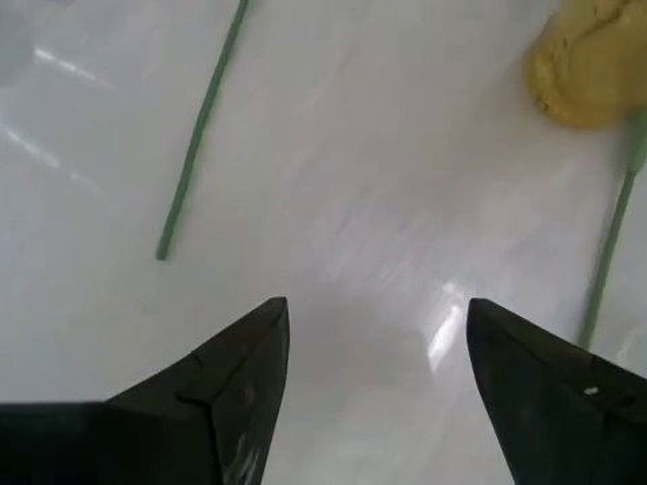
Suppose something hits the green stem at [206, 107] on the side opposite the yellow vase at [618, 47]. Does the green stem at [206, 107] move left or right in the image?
right

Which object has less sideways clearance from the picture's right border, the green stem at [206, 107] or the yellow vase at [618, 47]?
the yellow vase

